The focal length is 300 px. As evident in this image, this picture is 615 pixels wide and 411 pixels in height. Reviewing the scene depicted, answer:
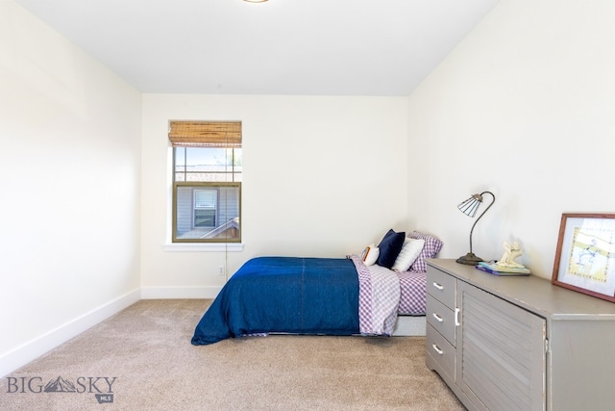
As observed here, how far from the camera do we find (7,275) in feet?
6.57

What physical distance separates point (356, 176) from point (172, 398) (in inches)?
113

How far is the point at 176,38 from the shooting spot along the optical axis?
2.47 m

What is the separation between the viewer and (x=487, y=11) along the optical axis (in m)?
2.12

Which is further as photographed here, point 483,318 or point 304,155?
point 304,155

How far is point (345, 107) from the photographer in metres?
3.77

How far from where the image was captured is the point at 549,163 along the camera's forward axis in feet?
5.26

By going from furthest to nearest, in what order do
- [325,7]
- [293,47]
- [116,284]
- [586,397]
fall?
[116,284], [293,47], [325,7], [586,397]

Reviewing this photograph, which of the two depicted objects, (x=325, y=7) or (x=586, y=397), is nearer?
(x=586, y=397)

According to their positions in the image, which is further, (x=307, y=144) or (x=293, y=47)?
(x=307, y=144)

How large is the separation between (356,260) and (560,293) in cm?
205

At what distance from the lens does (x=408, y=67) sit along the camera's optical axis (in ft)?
9.85

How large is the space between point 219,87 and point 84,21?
4.53 ft

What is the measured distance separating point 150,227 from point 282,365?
251 centimetres

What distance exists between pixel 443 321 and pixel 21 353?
285 centimetres

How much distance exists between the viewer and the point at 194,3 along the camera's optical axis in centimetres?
205

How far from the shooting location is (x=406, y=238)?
3344mm

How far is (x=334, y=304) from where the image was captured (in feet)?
8.29

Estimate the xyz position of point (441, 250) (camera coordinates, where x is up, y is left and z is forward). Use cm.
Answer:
(-43, -127, 284)

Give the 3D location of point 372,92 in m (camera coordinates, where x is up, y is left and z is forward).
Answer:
(1.36, -0.79, 3.64)

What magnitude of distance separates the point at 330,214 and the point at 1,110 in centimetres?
300

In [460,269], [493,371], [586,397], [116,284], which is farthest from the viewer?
[116,284]

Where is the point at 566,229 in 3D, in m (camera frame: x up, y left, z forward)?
(-0.12, -1.25, 1.45)
